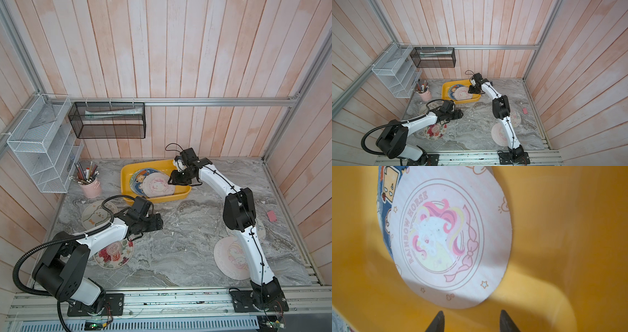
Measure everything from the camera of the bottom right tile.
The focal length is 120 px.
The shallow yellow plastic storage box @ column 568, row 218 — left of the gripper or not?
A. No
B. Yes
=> A. No
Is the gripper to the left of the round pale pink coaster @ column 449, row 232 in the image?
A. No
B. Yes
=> A. No
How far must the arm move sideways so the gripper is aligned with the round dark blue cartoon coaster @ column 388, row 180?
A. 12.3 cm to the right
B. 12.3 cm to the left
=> B. 12.3 cm to the left
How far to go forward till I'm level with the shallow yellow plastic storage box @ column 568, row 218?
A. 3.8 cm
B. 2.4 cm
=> A. 3.8 cm
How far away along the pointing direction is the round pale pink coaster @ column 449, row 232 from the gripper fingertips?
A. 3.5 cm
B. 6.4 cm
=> B. 6.4 cm
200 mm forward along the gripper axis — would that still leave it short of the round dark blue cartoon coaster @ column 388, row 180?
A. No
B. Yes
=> A. No
